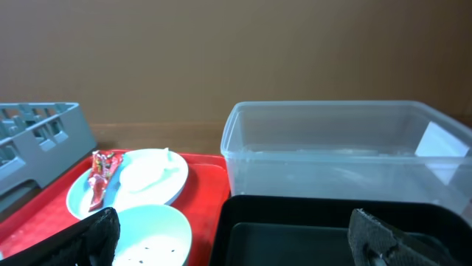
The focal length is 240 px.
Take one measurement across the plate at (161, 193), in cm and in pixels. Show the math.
True size ≈ 13.3 cm
Edge pixels: (110, 183), (187, 172)
Size in pixels = sqrt((187 - 110)^2 + (183 - 172)^2) = 78 px
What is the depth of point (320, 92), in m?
0.58
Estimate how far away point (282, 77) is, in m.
0.58
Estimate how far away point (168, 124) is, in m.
0.63
